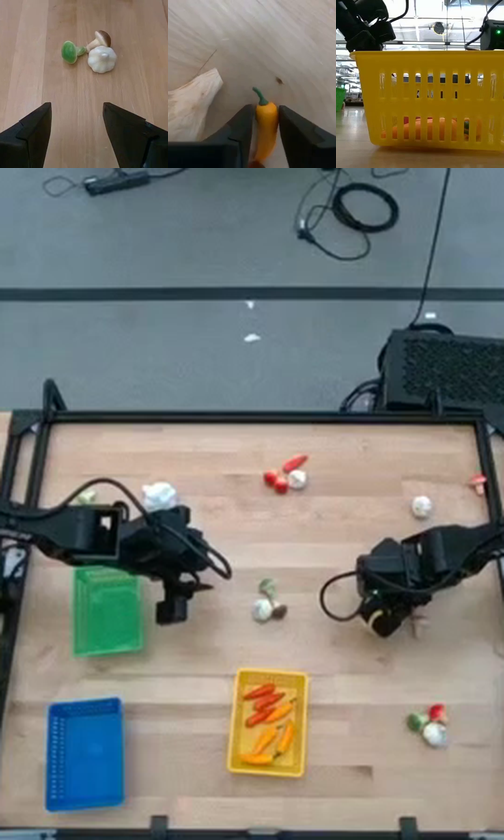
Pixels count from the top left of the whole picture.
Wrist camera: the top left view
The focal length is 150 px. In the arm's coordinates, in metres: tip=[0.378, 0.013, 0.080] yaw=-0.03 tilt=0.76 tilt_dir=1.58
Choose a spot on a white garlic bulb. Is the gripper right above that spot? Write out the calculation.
White garlic bulb: at (102, 59)
Spot straight below the gripper: (75, 128)
Error right in the image ~ 0.035 m
Error up in the image ~ 0.080 m
Image right, in the arm's axes = (cos(yaw), sin(yaw)) = (cos(-0.03), sin(-0.03)) = (1.000, -0.030)
Image up, in the arm's axes = (-sin(yaw), cos(yaw)) = (0.030, 1.000)
Move = error right * image right + error up * image up = 0.035 * (1.000, -0.030) + 0.080 * (0.030, 1.000) = (0.037, 0.079) m
Goal = tip + move = (0.378, 0.013) + (0.037, 0.079) = (0.415, 0.092) m
Distance to move = sqrt(0.037**2 + 0.079**2) = 0.087 m
Lined up (within 0.02 m)? 0.087 >= 0.02, so no
